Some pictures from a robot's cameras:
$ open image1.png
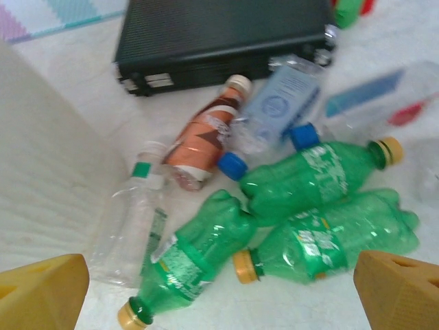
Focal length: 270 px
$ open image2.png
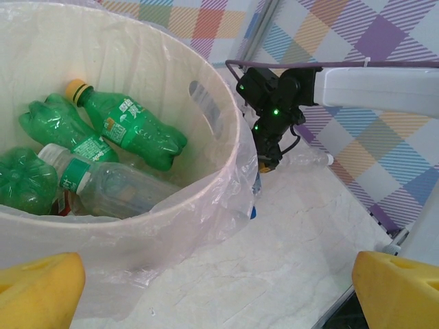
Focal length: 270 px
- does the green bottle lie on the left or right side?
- Left.
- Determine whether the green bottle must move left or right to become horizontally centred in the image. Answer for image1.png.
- Left.
